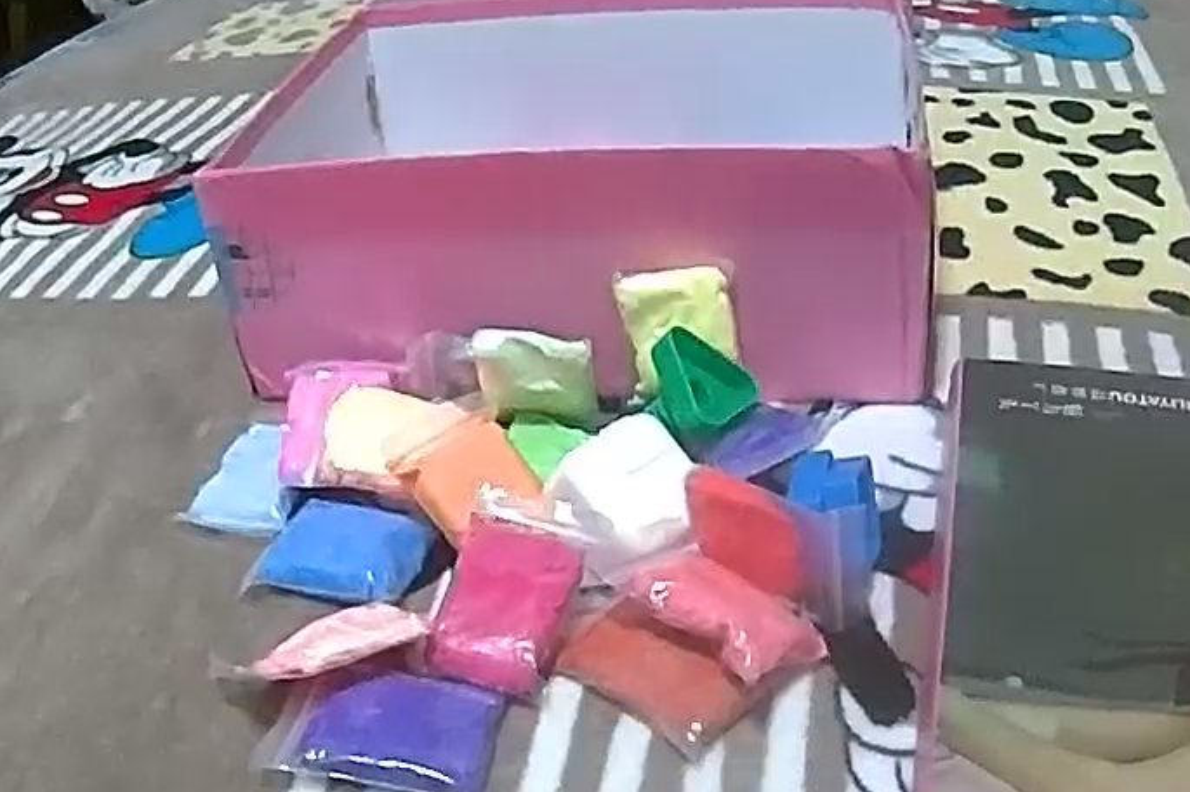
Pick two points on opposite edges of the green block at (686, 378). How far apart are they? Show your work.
Actual size: about 4.0 cm
Opposite edges: (653, 345), (733, 425)
Size in the image = sqrt((733 - 653)^2 + (425 - 345)^2) = 113 px
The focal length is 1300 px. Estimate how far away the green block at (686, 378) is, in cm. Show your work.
Distance from the camera = focal length * actual size / size in the image = 1300 * 4.0 / 113 = 46.0 cm
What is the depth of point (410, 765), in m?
0.37
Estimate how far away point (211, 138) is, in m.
0.77
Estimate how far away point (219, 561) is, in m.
0.45
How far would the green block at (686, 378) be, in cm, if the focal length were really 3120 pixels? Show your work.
Distance from the camera = focal length * actual size / size in the image = 3120 * 4.0 / 113 = 110.4 cm
